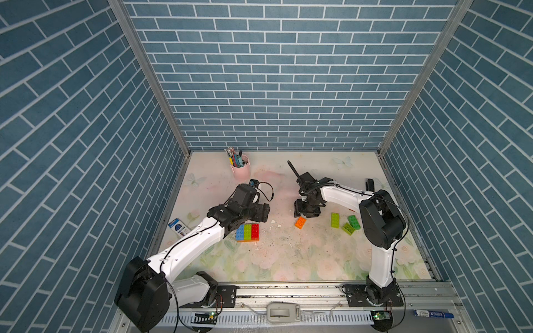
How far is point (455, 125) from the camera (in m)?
0.759
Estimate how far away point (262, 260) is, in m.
0.840
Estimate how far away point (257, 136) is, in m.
1.187
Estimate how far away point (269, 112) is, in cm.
106.0
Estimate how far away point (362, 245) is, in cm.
88.5
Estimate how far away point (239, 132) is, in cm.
117.0
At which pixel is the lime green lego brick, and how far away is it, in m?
(247, 228), 0.885 m
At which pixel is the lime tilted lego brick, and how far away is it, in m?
(347, 227), 0.910 m
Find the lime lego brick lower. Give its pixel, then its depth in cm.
(335, 217), 95.1 cm
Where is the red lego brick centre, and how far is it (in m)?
(256, 232), 0.875 m
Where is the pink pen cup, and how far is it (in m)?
(242, 173), 1.064 m
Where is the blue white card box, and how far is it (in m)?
(180, 229), 0.906 m
